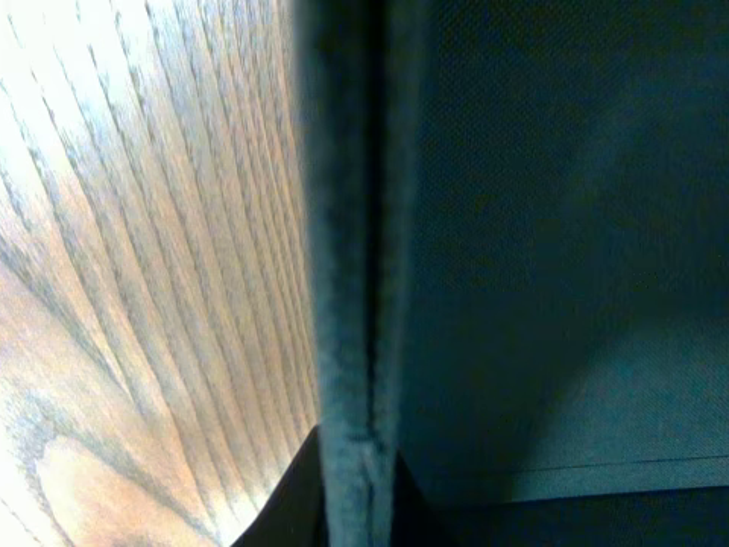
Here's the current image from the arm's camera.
Point (685, 342) and point (679, 107): which is further from the camera? Use a full sentence.
=> Of point (685, 342) and point (679, 107), the camera is farther from point (685, 342).
Depth comparison between point (56, 415) and point (476, 93): which is farther? Use a full sentence.
=> Of point (56, 415) and point (476, 93), the one sitting further away is point (56, 415).
Depth to point (576, 415), please. Use a full sentence.
=> As far as I can tell, point (576, 415) is 7.0 inches from the camera.
From where the camera sits, does point (233, 359) lie nearer than point (202, 508)?
=> yes
